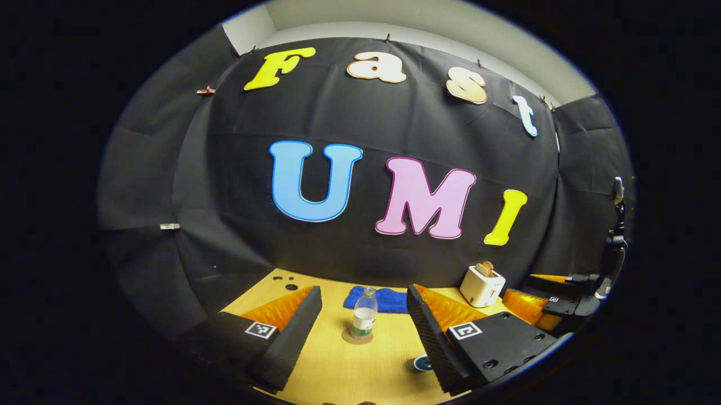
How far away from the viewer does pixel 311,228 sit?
68.7 centimetres

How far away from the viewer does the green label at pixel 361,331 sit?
38.8 centimetres

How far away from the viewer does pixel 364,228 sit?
68.3 centimetres

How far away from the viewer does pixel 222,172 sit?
63.5 centimetres

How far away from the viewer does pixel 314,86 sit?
57.0 centimetres

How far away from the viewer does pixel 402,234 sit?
68.4 centimetres

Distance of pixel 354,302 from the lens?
60.0 centimetres

